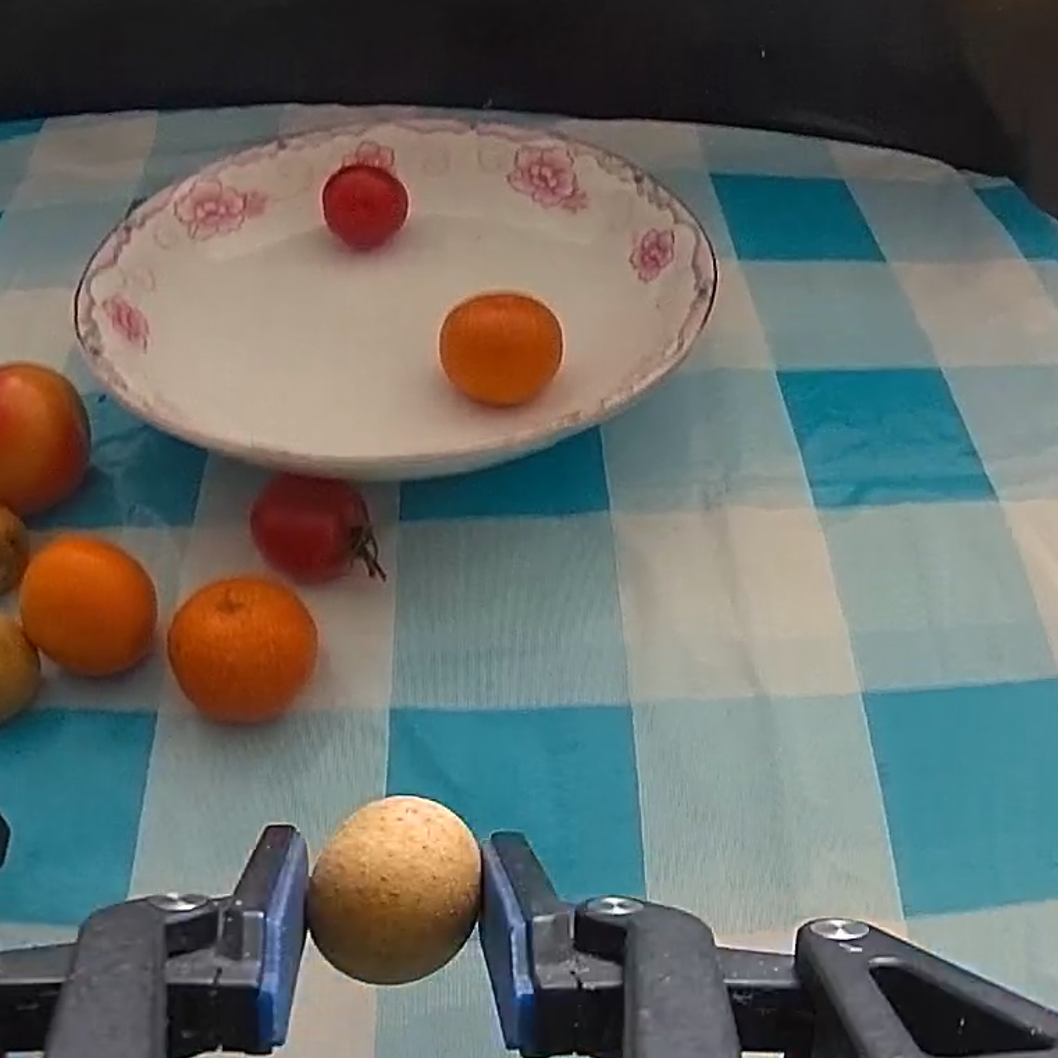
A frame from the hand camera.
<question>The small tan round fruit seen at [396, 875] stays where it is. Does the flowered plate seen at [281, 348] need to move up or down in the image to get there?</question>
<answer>Down.</answer>
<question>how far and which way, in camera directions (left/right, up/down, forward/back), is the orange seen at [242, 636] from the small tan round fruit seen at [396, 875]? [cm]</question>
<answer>Left: 3.3 cm, up: 2.8 cm, forward: 9.5 cm.</answer>
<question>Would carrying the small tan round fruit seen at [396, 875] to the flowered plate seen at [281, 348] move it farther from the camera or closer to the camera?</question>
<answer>Farther.</answer>
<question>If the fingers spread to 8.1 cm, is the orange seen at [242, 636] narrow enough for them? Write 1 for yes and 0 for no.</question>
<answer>1</answer>
